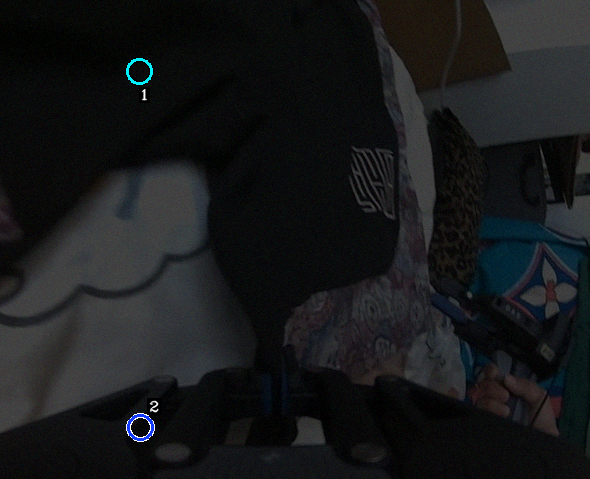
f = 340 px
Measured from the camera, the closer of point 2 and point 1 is point 2.
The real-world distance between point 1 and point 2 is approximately 14.1 centimetres.
